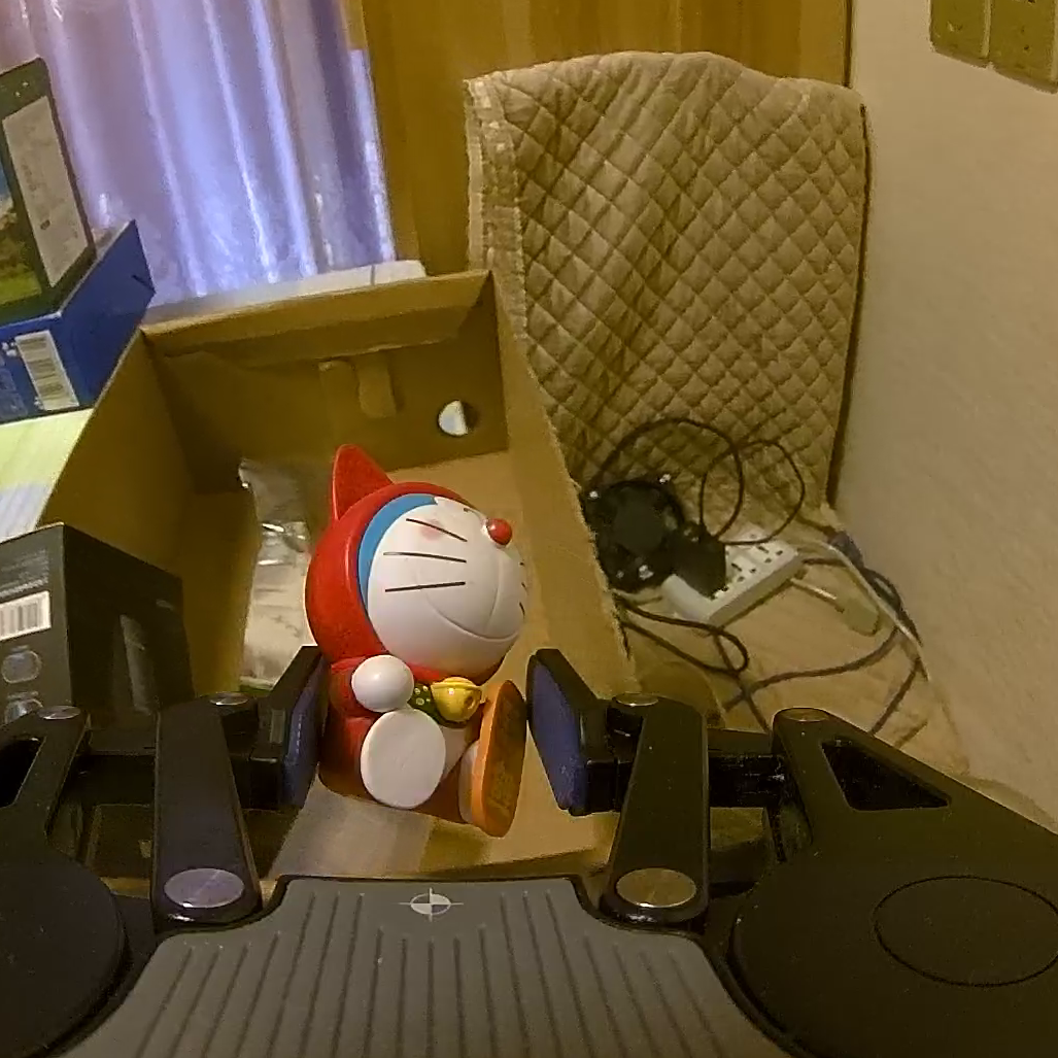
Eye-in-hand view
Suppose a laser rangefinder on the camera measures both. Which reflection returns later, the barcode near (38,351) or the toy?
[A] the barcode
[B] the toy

A

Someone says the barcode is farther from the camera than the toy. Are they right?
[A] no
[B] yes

B

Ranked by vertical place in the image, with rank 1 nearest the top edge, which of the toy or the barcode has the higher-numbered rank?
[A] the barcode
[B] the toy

B

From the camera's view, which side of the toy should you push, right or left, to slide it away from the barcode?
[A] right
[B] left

B

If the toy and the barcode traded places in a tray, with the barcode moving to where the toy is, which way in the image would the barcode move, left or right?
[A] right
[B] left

A

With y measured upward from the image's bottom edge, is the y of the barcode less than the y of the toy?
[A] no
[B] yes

A

